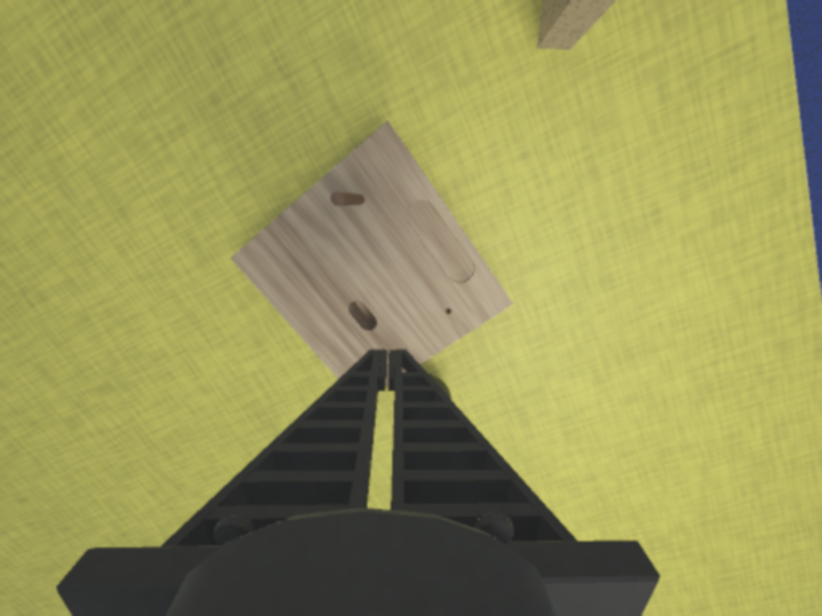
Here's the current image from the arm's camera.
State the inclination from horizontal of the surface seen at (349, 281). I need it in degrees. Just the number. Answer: 0
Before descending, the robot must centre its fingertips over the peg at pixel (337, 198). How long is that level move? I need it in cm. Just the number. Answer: 6.4
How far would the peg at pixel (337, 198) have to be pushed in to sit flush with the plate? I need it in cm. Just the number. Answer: 5.1
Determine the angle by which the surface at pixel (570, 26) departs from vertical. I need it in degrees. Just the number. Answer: 0
